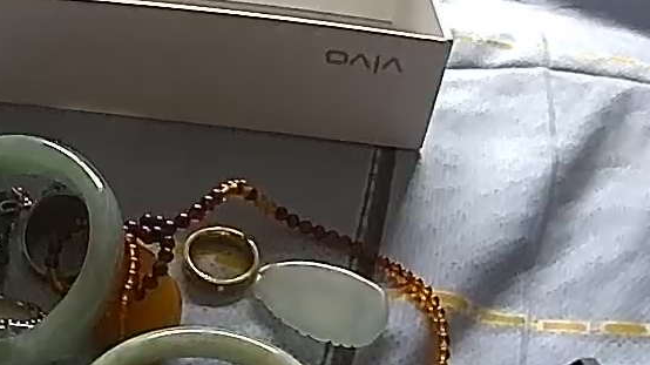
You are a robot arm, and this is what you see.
**Estimate the camera's range to the pale jade pendant. Tell me briefly.**
Approximately 19.7 centimetres.

**So how long's the pale jade pendant? Tell me briefly.**
4.0 centimetres or so.

**From the camera, how far is the open white box? Tell me briefly.**
About 24.2 centimetres.

